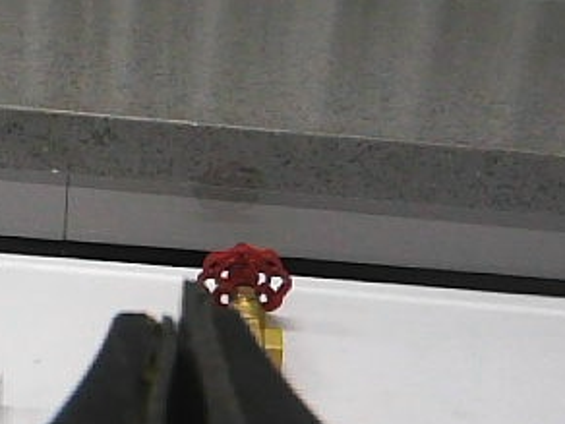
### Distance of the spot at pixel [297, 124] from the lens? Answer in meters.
0.571m

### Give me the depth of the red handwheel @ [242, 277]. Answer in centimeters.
52.8cm

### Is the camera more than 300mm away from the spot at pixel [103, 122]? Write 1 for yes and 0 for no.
1

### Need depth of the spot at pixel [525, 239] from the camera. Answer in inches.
24.7in

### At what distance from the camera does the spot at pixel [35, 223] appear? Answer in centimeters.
58.9cm

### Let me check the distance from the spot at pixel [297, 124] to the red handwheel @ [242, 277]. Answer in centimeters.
10.3cm

